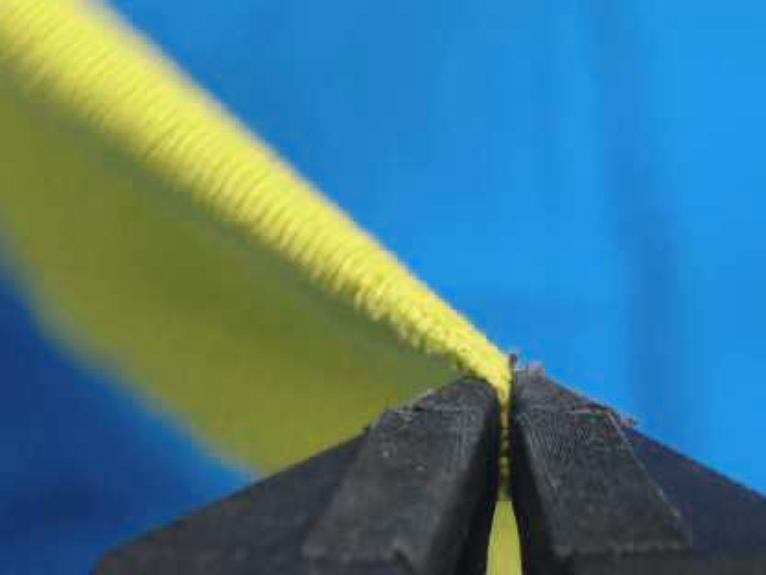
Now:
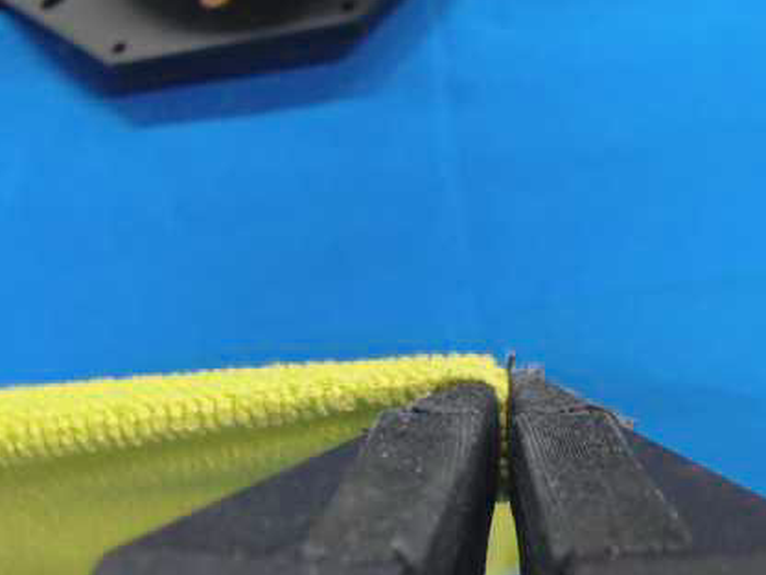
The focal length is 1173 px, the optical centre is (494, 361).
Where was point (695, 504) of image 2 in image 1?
on the gripper
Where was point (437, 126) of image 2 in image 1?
out of view
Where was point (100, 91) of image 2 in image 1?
out of view
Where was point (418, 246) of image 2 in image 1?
out of view
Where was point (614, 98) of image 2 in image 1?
out of view
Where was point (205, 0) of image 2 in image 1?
out of view
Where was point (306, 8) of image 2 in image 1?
out of view
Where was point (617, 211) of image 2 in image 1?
out of view
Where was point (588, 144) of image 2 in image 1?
out of view
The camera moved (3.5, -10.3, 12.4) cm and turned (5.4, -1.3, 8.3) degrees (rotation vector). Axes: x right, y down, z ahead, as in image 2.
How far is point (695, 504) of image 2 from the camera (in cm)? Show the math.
In image 1: it moves with the camera, so can't triangulate
Depth: about 10.5 cm
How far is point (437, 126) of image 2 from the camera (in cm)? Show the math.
In image 1: out of view, so can't triangulate
Depth: about 30.3 cm
